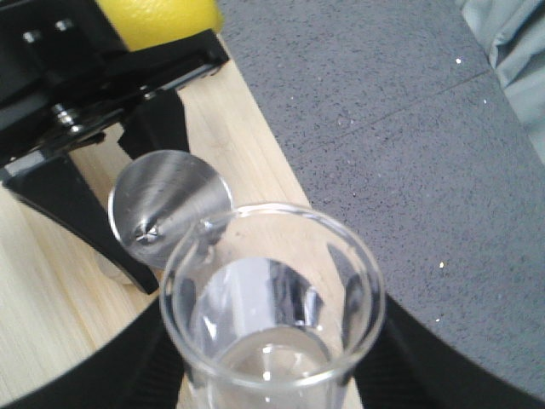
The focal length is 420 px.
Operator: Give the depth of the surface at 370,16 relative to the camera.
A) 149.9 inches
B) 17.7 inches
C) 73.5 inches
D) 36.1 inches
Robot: B
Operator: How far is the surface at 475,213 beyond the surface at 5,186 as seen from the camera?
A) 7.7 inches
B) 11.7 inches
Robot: B
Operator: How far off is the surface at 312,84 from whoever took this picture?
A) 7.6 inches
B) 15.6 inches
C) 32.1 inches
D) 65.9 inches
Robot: B
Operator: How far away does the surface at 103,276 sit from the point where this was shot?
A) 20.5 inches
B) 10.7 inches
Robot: B
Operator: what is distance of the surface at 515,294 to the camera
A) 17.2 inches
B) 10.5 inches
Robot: A
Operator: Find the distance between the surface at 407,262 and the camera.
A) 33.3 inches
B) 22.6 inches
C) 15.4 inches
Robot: C
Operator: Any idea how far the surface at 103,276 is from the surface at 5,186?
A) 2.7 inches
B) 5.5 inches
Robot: B
